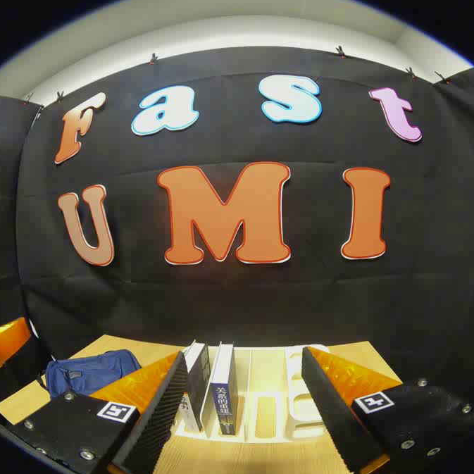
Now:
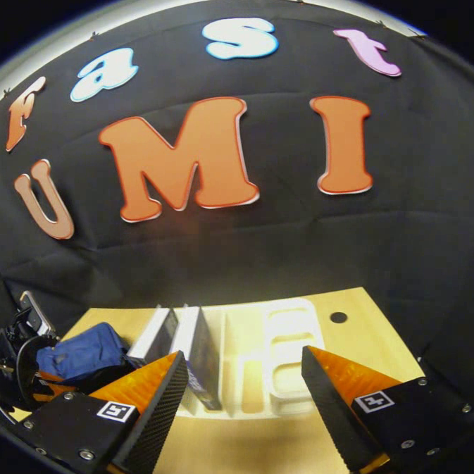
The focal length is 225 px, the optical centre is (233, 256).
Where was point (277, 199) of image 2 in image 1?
[305, 260]
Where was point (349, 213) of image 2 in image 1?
[364, 275]
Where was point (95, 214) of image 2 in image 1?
[136, 248]
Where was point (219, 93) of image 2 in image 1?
[269, 157]
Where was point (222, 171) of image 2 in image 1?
[263, 232]
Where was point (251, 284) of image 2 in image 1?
[270, 333]
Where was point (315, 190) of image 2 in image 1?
[337, 254]
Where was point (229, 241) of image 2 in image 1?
[257, 293]
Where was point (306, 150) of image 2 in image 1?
[335, 218]
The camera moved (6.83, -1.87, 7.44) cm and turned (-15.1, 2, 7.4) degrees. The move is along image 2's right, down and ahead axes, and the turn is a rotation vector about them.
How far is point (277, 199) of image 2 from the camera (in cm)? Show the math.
Same point in image 1: (305, 260)
Lens distortion: too large to triangulate
Estimated depth ≈ 56.7 cm
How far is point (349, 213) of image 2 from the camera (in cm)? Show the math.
Same point in image 1: (364, 275)
Lens distortion: too large to triangulate
Estimated depth ≈ 58.5 cm
